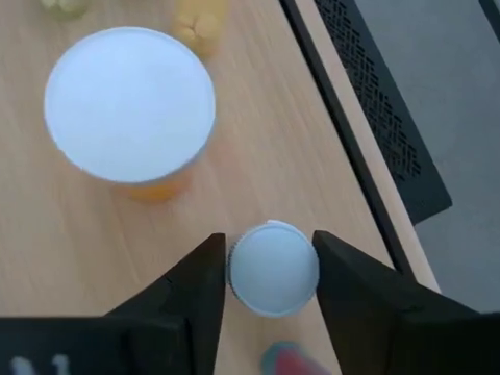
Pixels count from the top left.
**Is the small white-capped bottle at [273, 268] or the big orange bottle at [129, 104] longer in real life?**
The big orange bottle.

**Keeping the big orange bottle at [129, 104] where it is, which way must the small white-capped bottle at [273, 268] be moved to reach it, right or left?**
Left.

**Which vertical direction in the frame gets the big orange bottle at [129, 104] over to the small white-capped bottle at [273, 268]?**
Down.

